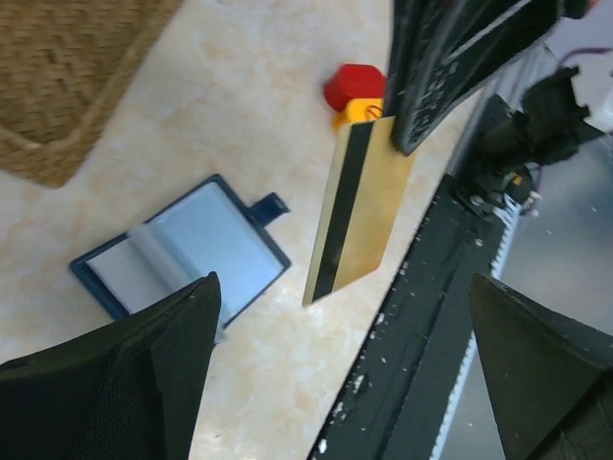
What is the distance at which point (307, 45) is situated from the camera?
45.5 cm

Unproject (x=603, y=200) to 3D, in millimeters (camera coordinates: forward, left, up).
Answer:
(676, -506, 51)

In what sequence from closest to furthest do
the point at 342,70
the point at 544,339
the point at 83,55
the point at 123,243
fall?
the point at 544,339, the point at 123,243, the point at 83,55, the point at 342,70

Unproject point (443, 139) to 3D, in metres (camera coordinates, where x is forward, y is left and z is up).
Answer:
(0.525, -0.174, 0.115)

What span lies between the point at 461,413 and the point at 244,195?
31.7 centimetres

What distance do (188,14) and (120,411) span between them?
39.5 centimetres

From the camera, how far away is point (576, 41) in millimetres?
674

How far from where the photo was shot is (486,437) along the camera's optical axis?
44.2cm

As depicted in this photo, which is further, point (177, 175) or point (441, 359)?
point (441, 359)

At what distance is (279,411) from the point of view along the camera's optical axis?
0.35 m

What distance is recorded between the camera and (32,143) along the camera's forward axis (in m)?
0.26

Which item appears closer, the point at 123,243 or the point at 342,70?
the point at 123,243

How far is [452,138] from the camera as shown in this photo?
21.04 inches

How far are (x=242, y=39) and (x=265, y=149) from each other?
114 mm

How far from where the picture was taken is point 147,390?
0.317 feet

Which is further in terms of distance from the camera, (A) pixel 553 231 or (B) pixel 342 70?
(A) pixel 553 231

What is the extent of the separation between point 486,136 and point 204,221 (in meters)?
0.38

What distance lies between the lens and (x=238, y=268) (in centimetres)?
35.1

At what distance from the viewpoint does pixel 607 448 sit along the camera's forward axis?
6.6 centimetres

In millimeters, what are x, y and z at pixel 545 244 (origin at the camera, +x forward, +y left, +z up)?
(570, -337, -20)

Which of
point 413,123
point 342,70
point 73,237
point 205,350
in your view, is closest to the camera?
point 205,350

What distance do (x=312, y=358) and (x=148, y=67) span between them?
0.29 meters

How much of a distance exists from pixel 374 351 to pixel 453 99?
29.5 cm
